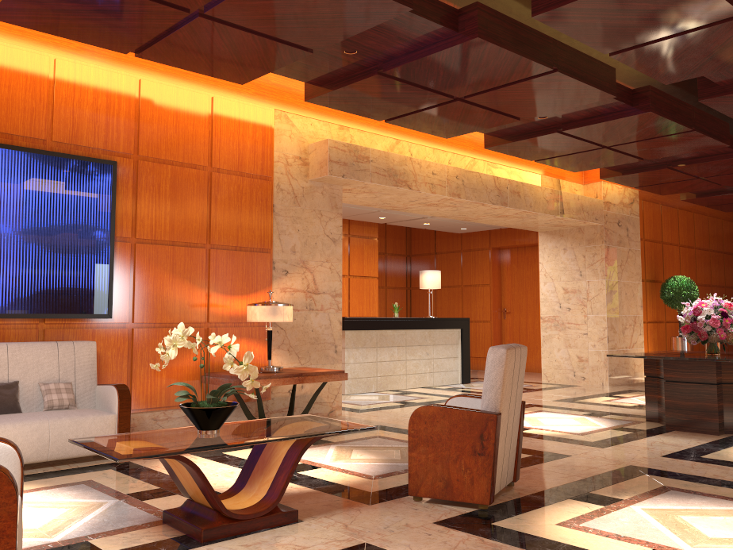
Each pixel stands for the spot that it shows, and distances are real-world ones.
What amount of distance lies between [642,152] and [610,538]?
6.64 meters

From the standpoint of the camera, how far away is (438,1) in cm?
535

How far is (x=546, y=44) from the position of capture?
19.7 feet

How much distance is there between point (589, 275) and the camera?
12.2m

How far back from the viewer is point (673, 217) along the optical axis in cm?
1474

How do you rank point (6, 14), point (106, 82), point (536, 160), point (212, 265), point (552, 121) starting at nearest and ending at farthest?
point (6, 14) → point (106, 82) → point (212, 265) → point (552, 121) → point (536, 160)

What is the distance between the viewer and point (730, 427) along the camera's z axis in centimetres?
698

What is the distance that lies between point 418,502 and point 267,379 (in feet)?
8.29

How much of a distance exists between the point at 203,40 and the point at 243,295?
9.40 feet

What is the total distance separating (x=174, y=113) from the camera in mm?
6956

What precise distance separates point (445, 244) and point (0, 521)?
14.3 meters

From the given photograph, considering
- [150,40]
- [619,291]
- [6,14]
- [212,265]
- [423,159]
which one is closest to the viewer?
[6,14]

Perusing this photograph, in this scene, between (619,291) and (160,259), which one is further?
(619,291)

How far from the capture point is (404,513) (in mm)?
4123

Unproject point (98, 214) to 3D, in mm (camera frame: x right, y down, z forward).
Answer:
(-2429, -547, 6341)

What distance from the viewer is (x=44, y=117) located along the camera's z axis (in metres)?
6.10

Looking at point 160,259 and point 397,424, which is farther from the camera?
point 397,424

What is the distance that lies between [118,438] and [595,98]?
212 inches

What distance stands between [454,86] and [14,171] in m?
3.93

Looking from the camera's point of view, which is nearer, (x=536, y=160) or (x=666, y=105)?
(x=666, y=105)

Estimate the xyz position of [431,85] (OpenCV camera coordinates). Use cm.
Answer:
(60, -176, 647)

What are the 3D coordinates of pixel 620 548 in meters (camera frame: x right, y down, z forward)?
(1.25, 1.35, 3.51)

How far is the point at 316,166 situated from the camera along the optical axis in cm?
805
